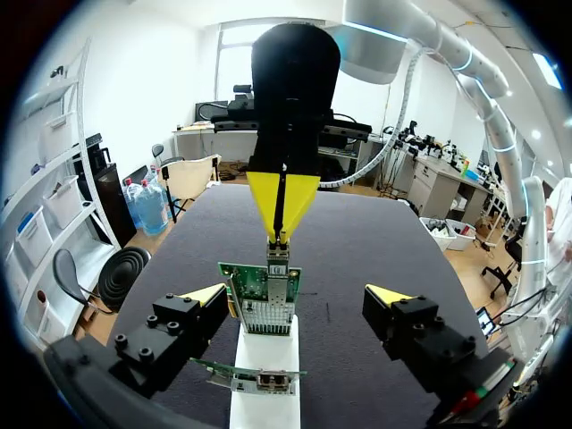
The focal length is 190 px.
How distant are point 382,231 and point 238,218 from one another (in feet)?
1.182

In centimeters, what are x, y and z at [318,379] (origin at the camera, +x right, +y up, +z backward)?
(3.0, -20.2, -17.0)

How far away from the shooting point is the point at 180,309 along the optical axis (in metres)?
0.064

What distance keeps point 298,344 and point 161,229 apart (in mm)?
1745

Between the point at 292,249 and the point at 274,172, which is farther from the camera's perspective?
the point at 292,249

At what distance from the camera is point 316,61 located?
0.358ft

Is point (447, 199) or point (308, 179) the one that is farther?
point (447, 199)

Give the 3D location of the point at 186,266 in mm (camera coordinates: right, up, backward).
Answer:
(-200, -89, -298)

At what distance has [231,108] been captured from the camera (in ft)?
0.443

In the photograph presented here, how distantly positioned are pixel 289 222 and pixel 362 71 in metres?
0.209

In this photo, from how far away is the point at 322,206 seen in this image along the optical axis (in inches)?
20.38

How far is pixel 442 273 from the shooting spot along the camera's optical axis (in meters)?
0.322

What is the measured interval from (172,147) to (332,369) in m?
2.989

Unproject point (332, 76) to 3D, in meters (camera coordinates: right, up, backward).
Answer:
(0.031, 0.118, -0.121)

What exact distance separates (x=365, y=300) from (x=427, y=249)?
410 mm

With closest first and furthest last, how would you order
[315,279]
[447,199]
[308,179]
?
[308,179] → [315,279] → [447,199]

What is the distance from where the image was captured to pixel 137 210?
127.3 cm

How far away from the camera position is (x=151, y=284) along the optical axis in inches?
9.77

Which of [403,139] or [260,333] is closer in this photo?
[260,333]

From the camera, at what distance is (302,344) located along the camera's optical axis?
0.699ft

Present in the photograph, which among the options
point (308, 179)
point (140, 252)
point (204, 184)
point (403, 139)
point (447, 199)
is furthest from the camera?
point (403, 139)

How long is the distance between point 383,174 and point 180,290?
2.749m

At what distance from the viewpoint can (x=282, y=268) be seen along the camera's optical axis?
136 millimetres
